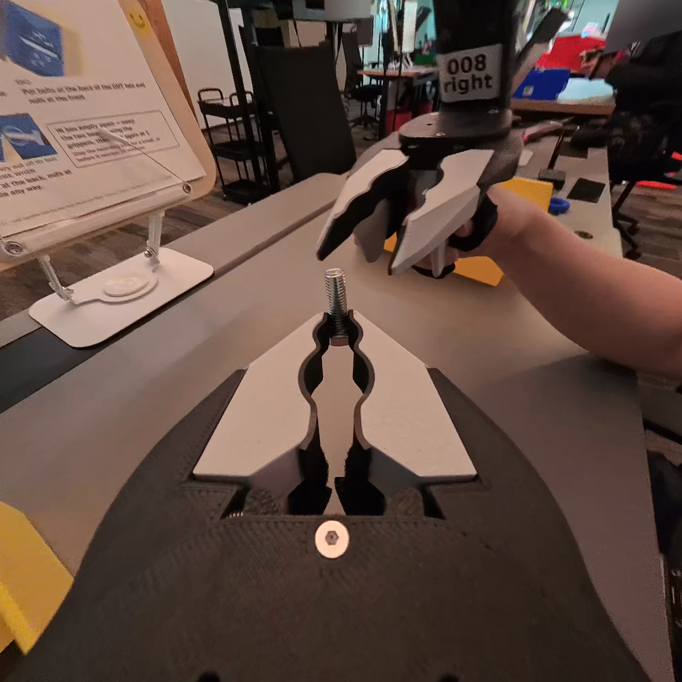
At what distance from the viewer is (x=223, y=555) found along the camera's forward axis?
4.8cm

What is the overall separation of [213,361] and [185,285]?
0.593ft

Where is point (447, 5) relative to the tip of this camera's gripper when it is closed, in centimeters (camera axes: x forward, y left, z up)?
(0.7, -6.0, 17.3)

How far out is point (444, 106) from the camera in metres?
0.21

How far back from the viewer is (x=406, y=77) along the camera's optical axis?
3.64 m

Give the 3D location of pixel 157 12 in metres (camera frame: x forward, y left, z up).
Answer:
(2.027, 1.302, 2.324)

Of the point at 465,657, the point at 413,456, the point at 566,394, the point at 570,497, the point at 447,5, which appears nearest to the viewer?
the point at 465,657

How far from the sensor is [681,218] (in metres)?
2.23

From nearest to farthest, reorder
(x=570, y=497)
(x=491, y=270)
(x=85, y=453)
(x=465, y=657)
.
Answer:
(x=465, y=657) → (x=570, y=497) → (x=85, y=453) → (x=491, y=270)

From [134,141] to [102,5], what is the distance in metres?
0.13

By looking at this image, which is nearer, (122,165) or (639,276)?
(639,276)

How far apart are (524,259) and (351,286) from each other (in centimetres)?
25.3

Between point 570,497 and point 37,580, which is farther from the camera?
point 570,497

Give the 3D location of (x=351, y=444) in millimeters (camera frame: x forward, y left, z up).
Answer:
(278, -10, -101)

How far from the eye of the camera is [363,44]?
13.374 feet

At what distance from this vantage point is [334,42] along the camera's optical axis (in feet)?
8.58

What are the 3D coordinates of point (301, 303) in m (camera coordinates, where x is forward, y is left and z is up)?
(0.430, 0.060, 0.056)

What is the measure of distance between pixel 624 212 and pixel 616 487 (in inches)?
122.99

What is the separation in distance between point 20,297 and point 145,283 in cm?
192.0

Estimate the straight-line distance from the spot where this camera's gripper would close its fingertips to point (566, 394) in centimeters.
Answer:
31.1

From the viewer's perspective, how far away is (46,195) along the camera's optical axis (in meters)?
0.29

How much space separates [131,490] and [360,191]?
168mm

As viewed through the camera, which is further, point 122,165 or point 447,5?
point 122,165

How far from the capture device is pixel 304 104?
3.137ft

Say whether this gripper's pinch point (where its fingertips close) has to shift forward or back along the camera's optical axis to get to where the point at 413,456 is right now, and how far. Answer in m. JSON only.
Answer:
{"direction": "back", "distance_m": 0.085}

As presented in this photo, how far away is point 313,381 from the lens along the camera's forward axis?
106 millimetres

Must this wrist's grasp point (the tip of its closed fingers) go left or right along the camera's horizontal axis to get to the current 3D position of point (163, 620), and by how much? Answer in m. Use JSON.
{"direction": "left", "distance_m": 0.025}
